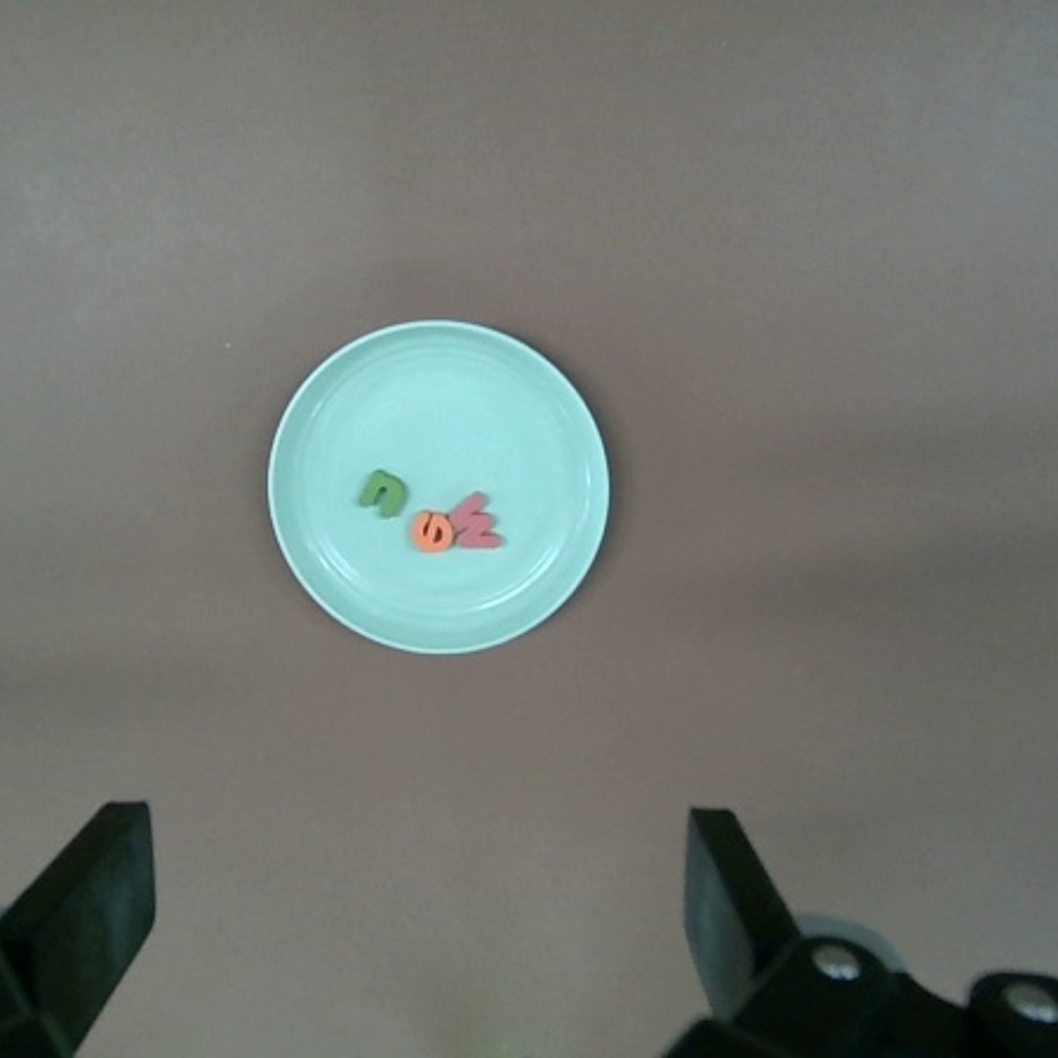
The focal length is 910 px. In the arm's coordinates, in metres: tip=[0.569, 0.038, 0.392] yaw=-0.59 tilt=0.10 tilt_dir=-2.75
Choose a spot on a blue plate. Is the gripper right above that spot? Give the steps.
Blue plate: pixel (447, 405)
Where the gripper would land: (501, 465)
Gap right in the image ≈ -0.032 m
Gap up in the image ≈ 0.037 m
Image right, in the arm's axes = (cos(yaw), sin(yaw)) = (cos(-0.59), sin(-0.59)) = (0.831, -0.556)
Image up, in the arm's axes = (-sin(yaw), cos(yaw)) = (0.556, 0.831)
Move = gap right · image right + gap up · image up = -0.032 · (0.831, -0.556) + 0.037 · (0.556, 0.831) = (-0.006, 0.049) m
Target = tip + move = (0.569, 0.038) + (-0.006, 0.049) = (0.563, 0.087) m
Length of the move = √((-0.006)² + 0.049²) = 0.049 m
Lined up (within 0.02 m)? 0.049 ≥ 0.02, so no
